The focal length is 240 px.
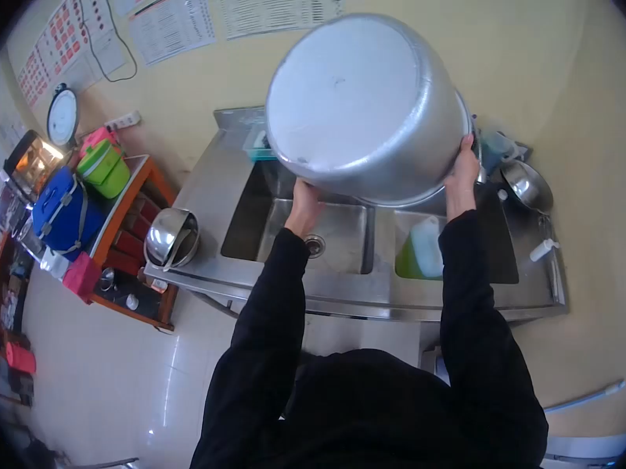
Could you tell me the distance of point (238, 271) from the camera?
0.707 metres

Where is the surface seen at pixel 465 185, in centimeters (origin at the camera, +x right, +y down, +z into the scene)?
(25.3, -8.2, 33.7)

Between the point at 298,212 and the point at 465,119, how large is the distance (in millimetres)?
369

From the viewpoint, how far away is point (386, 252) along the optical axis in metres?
0.651

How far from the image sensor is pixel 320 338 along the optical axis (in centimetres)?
133.3

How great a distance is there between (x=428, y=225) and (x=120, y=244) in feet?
5.606

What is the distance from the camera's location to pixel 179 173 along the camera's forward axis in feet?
4.576

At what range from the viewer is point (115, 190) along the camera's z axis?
858 millimetres

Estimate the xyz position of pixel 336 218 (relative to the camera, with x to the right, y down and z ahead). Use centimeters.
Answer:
(10.1, -7.1, 105.0)

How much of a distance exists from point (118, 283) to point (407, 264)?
76.25 inches

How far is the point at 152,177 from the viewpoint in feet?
3.539

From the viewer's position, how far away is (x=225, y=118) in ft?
2.995

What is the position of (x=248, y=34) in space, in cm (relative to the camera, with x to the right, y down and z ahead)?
(-23.4, -69.6, 60.6)

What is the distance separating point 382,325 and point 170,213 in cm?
113.3

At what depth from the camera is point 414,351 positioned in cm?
112.5

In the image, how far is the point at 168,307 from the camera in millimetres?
1351
